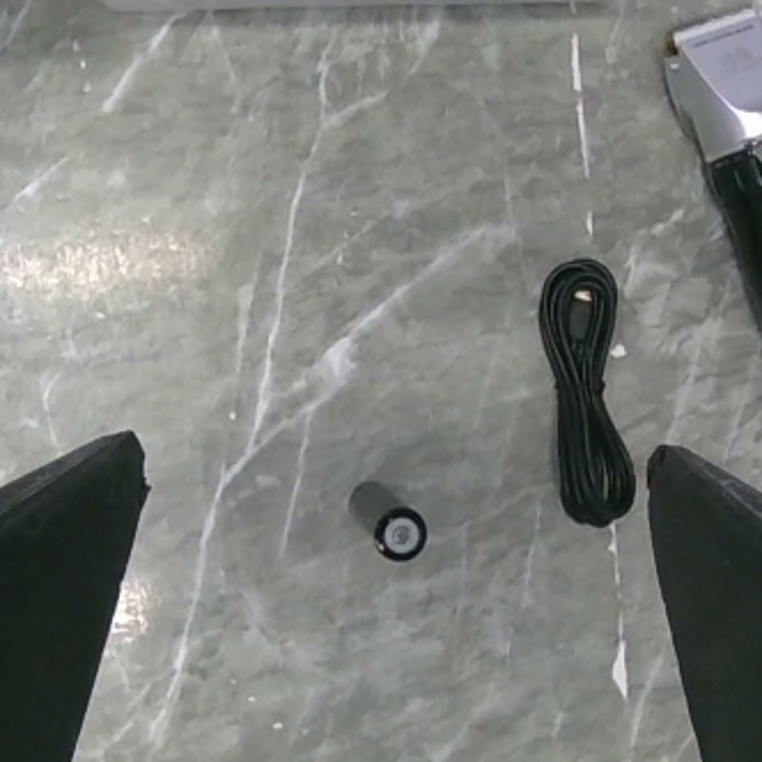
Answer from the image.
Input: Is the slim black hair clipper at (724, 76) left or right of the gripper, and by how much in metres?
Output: 0.123 to the right
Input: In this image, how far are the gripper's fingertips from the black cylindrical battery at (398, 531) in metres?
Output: 0.159
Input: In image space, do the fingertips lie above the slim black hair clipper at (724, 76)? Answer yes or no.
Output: No
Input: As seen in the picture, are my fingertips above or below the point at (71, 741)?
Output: Above
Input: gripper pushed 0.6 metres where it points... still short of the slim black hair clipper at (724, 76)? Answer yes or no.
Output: No
